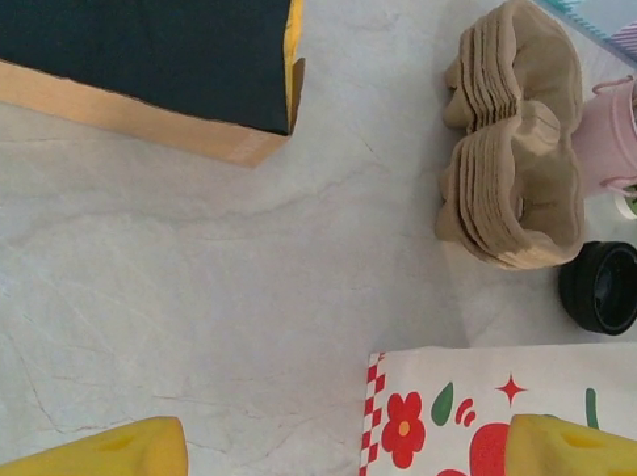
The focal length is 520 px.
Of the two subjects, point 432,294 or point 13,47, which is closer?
point 13,47

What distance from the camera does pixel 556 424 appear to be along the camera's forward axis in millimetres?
82

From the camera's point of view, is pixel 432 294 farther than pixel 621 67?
No

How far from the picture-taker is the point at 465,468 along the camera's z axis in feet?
0.875

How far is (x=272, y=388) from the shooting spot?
1.086 feet

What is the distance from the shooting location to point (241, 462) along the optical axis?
31.1 cm

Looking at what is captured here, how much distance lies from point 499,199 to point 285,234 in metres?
0.149

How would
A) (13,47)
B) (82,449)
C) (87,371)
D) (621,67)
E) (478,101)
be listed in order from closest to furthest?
(82,449), (13,47), (87,371), (478,101), (621,67)

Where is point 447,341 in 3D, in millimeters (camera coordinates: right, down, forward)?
(105, 84, 413)

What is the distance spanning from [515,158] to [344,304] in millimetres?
180

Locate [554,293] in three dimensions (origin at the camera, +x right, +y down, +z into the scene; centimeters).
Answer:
(23.3, 5.4, 49.5)

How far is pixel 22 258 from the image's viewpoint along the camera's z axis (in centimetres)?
27.8

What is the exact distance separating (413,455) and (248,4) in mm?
300

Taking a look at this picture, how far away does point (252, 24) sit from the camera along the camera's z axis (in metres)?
0.332

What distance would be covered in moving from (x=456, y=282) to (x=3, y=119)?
33.8cm

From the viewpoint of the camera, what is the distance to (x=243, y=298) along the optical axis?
335 millimetres

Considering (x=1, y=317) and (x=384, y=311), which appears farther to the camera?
(x=384, y=311)

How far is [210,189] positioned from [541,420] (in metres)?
0.284

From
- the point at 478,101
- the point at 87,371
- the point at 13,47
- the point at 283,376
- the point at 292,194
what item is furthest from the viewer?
the point at 478,101

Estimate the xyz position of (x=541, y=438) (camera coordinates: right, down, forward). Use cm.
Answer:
(3.4, 3.0, 7.6)

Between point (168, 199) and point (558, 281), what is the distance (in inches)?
14.98

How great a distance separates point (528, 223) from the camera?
0.418 metres

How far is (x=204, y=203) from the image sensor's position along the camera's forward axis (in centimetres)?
33.5
